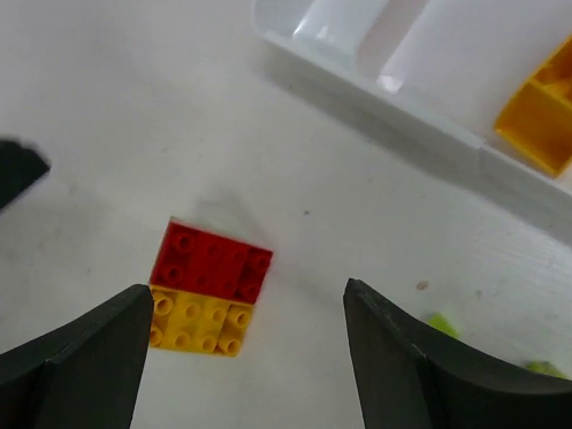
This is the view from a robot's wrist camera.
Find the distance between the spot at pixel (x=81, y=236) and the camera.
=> about 31.5 cm
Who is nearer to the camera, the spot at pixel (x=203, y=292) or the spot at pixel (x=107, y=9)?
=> the spot at pixel (x=203, y=292)
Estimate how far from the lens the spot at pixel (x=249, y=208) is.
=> about 26.3 cm
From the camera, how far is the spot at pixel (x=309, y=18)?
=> about 26.4 cm
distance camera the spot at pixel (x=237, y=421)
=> about 24.5 cm
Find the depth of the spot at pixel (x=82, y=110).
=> about 33.5 cm
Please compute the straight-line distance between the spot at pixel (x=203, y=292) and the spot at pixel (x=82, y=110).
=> about 19.3 cm
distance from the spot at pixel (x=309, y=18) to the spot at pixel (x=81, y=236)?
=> about 20.9 cm
